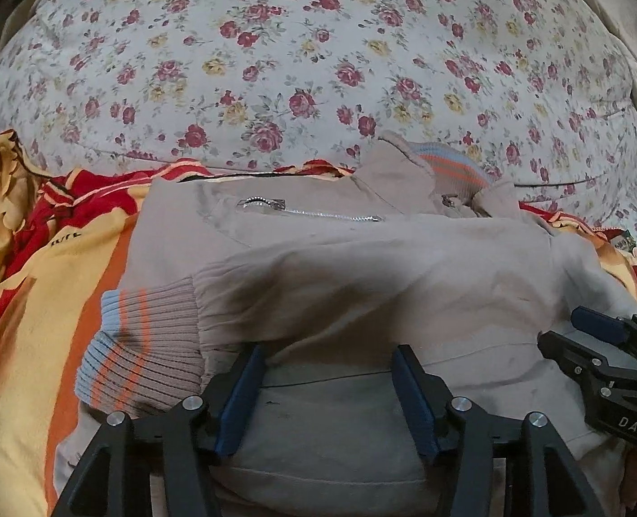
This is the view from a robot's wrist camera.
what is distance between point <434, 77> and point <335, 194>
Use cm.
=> 19.3
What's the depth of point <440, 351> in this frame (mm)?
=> 115
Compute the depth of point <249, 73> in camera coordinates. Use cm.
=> 22.7
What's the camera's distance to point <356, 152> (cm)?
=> 26.2
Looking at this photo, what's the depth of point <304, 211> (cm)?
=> 19.7
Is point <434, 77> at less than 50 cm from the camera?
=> yep
